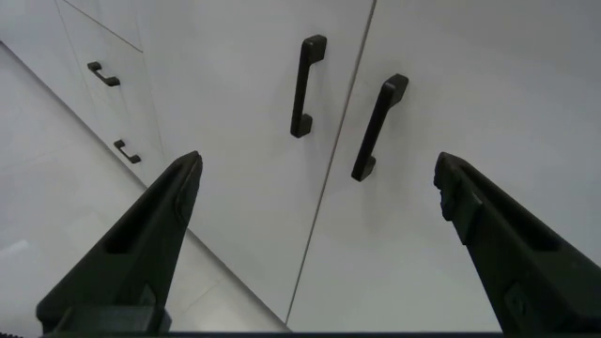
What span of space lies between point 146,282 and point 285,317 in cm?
60.0

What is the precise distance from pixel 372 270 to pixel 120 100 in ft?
2.23

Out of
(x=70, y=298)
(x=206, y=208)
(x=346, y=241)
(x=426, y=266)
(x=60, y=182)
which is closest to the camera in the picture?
(x=70, y=298)

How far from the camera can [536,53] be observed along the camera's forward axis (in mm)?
168

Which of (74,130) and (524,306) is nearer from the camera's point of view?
(524,306)

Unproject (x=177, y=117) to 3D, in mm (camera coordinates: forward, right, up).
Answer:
(558, -219, 96)

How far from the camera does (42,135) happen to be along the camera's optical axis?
3.556 feet

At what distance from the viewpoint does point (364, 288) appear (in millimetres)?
378

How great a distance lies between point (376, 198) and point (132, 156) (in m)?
0.73

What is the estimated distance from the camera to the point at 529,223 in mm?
82

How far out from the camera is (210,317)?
28.16 inches

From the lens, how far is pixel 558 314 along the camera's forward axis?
0.06 m

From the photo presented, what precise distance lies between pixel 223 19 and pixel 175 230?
316mm

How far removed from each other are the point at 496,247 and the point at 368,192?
0.712 feet

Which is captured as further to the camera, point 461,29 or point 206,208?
point 206,208

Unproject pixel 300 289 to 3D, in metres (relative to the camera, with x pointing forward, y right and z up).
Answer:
(0.509, 0.005, -0.198)

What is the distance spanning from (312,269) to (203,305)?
418 mm

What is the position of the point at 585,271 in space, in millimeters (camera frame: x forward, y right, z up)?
(67, 64, -22)

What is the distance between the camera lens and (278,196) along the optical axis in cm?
42.8

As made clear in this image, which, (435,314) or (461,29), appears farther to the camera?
(435,314)

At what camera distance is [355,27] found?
0.779 ft

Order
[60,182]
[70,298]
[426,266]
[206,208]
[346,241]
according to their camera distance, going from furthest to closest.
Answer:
[60,182]
[206,208]
[346,241]
[426,266]
[70,298]

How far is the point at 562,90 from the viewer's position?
16.5cm
